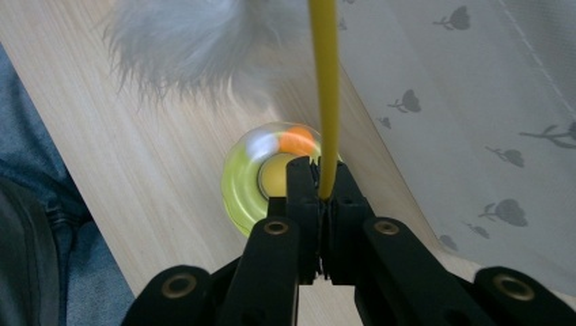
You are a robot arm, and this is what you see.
The camera sees pixel (375,41) at a depth of two hundred twenty-six millimetres.
The camera sees pixel (250,82) at a depth of two hundred ninety-six millimetres.
The camera sees pixel (163,257) at a depth of two hundred seventy-four millimetres.
The camera sees pixel (219,156) at a depth of two hundred eighty-seven millimetres.
